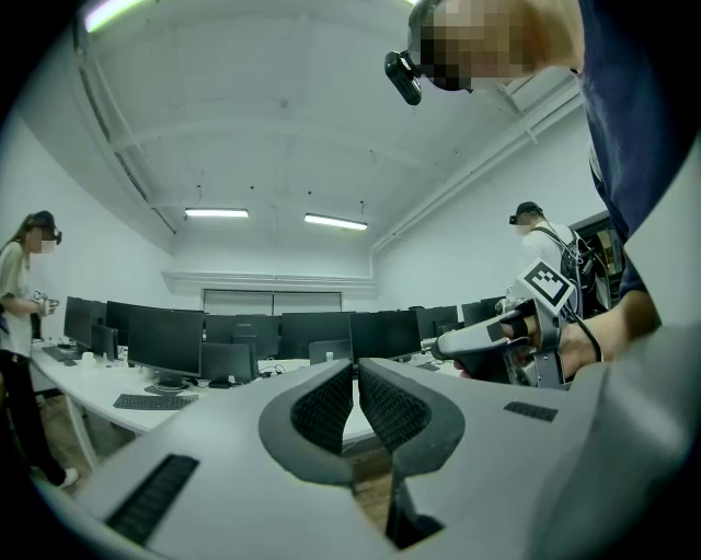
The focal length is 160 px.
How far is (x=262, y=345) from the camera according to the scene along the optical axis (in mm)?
1131

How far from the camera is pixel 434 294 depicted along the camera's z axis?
108.38 inches

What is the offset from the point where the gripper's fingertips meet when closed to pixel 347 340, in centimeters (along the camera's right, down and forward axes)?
(-4.4, 36.2, 97.9)

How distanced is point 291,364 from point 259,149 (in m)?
2.805

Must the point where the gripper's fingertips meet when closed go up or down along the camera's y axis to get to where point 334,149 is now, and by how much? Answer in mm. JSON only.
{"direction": "up", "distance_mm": 1947}

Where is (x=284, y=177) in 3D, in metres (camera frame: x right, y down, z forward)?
(-1.168, -1.742, 2.429)

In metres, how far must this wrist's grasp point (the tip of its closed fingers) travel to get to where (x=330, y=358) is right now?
0.925

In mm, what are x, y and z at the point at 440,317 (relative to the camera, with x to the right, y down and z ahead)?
(932, 402, 1619)

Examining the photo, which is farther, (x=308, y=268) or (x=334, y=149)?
(x=308, y=268)

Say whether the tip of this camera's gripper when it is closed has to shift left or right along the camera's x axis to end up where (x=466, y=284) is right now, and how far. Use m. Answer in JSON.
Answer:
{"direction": "right", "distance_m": 1.683}

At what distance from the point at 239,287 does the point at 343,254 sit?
263.1cm

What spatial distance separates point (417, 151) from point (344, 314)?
2525 millimetres

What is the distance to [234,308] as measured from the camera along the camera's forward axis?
3.394 meters

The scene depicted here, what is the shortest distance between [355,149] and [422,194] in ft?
5.269

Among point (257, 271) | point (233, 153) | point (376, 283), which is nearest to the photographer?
point (233, 153)

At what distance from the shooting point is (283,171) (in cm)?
229.3

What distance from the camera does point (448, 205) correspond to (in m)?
2.486

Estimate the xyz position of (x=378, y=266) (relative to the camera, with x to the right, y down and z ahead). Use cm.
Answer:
(69.1, -37.6, 446.5)

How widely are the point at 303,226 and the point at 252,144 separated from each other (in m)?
2.120

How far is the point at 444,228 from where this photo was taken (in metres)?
2.596

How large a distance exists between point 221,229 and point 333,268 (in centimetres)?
291.0

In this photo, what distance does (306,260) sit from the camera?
3817mm

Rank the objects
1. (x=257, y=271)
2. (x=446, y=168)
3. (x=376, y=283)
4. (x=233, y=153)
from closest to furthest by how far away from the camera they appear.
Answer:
(x=233, y=153) < (x=446, y=168) < (x=257, y=271) < (x=376, y=283)

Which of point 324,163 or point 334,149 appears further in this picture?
point 324,163

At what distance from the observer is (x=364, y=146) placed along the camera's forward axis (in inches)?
76.91

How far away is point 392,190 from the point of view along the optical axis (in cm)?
288.3

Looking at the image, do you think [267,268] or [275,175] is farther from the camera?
[267,268]
